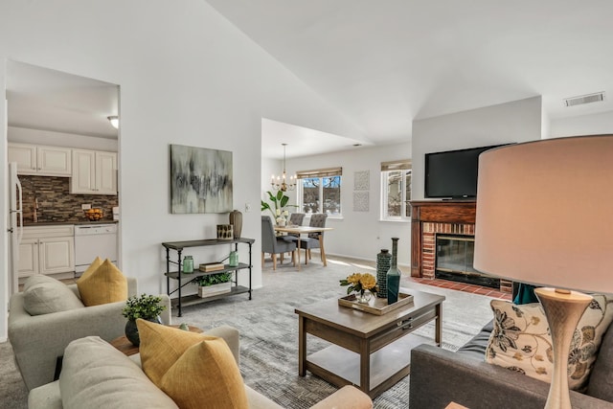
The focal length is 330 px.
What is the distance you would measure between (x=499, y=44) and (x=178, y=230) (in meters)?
4.02

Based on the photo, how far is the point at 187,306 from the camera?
145 inches

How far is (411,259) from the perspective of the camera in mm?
5324

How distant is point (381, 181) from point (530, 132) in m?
2.88

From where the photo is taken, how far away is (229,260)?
4188 millimetres

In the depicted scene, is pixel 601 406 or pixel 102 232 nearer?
pixel 601 406

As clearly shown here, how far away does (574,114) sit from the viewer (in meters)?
4.50

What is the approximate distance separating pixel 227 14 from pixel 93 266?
3303mm

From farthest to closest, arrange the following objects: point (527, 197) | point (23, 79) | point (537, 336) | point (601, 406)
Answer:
point (23, 79) > point (537, 336) > point (601, 406) > point (527, 197)

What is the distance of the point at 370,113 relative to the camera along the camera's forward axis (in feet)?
17.7

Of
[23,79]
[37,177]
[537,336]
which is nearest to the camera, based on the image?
[537,336]

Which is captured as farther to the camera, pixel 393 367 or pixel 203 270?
pixel 203 270

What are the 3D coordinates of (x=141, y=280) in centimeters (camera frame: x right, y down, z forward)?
(-181, 83, 364)

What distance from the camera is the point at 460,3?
3.03m

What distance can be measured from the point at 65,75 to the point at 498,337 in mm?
3950

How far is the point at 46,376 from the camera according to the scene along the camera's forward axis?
1.80 m

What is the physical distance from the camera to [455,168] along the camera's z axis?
189 inches

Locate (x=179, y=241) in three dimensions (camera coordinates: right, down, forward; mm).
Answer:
(-1487, 438, 3900)

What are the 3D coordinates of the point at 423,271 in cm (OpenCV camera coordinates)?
(184, 105, 521)

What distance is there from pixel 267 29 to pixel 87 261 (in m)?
4.44

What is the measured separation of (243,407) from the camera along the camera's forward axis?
91 cm

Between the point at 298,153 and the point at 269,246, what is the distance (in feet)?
9.27
